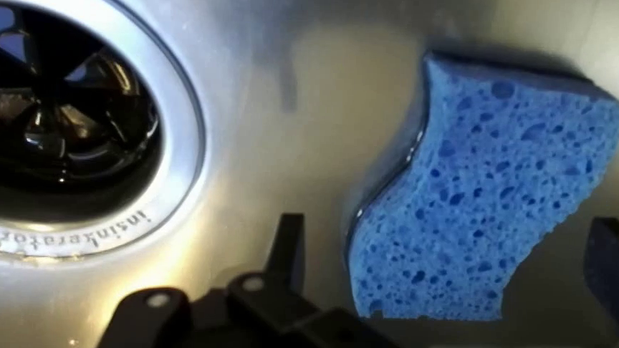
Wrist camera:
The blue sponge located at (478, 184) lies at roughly 185 millimetres from the camera.
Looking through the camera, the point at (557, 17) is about 172 millimetres away.
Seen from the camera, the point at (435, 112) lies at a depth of 177 millimetres.
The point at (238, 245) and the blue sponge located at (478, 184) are 101 millimetres apart.
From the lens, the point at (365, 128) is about 195 millimetres away.
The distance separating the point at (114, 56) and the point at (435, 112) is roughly 119 millimetres.
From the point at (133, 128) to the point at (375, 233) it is 107 millimetres.
